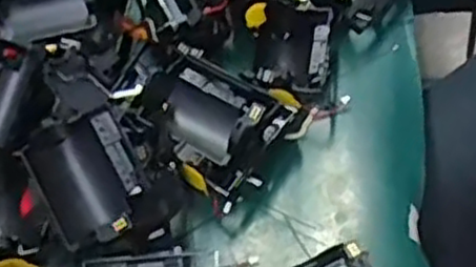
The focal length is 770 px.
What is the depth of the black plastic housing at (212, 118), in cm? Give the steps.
Endpoints: (143, 83), (259, 167)
Physical size ~ 8.8 cm
Apparent size = sqrt((259 - 143)**2 + (167 - 83)**2) = 143 px
Depth = focal length * physical size / apparent size = 770 * 8.8 / 143 = 47.4 cm
